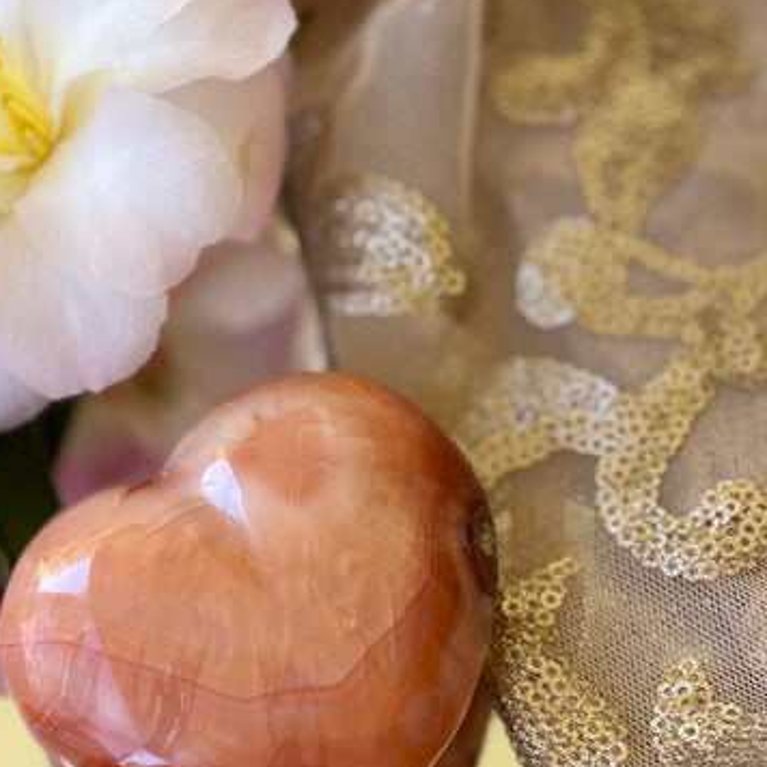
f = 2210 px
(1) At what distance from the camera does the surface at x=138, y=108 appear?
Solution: 28.6 centimeters
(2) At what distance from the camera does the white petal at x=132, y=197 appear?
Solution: 28.7 centimeters
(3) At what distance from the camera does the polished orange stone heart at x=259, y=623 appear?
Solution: 27.5 centimeters
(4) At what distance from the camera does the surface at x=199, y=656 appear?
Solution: 27.4 centimeters
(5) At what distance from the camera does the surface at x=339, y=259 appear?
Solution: 33.8 centimeters
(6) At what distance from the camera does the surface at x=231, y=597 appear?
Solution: 27.6 centimeters
